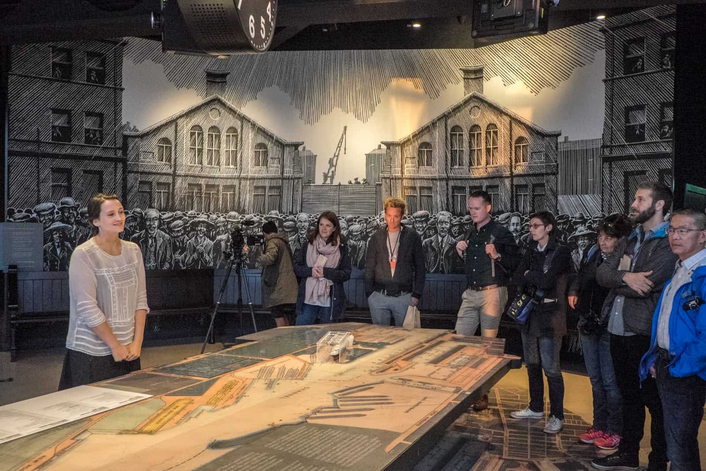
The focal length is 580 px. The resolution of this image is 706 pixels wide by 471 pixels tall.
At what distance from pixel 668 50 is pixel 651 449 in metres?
4.80

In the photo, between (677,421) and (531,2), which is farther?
(531,2)

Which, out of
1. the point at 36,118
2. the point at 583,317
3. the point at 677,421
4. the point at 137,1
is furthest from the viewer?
the point at 36,118

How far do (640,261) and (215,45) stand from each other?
2.92 meters

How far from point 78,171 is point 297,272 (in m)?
4.57

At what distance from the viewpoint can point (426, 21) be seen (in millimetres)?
8523

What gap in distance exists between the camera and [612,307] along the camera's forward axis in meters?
3.85

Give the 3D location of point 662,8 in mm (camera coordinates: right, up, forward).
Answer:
(3564, 2608, 6707)

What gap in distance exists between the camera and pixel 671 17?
261 inches

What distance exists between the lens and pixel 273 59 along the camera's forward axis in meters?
9.13

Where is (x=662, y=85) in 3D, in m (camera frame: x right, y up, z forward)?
(3.59, 1.74, 6.77)

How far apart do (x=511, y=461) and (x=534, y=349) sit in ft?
3.74

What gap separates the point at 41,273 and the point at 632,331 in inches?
289

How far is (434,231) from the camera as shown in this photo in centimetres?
848

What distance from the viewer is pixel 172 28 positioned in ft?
12.9

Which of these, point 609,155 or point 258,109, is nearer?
point 609,155

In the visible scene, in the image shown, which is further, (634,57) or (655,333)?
(634,57)

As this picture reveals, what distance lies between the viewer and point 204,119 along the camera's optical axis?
9141 millimetres

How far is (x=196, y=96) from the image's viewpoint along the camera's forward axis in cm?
913

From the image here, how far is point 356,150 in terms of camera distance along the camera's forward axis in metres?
8.87

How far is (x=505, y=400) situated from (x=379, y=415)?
373 centimetres

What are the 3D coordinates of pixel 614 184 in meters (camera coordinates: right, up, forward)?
(3.25, 0.64, 7.26)

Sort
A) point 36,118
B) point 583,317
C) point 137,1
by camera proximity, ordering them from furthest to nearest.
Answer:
1. point 36,118
2. point 137,1
3. point 583,317
